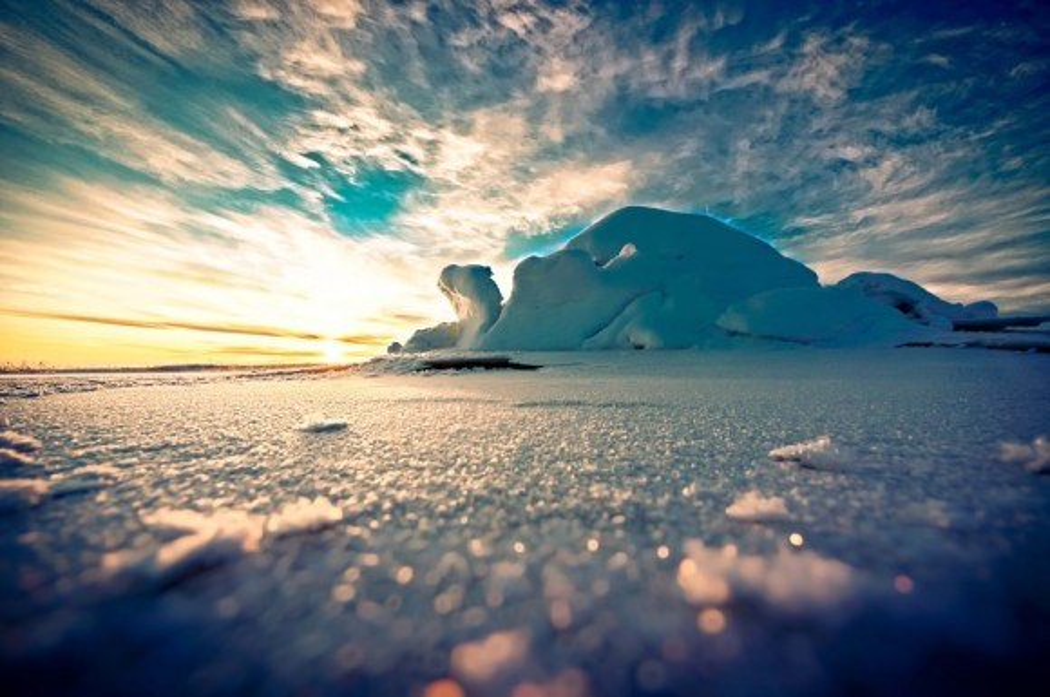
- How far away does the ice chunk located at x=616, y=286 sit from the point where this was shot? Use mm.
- 3085 mm
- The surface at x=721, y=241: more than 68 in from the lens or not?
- yes
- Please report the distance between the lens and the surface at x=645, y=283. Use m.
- 3.056 m
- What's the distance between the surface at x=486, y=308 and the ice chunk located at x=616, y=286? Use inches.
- 50.1 in
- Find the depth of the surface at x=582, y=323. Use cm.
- 316.2 cm
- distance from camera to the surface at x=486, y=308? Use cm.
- 397.7 cm
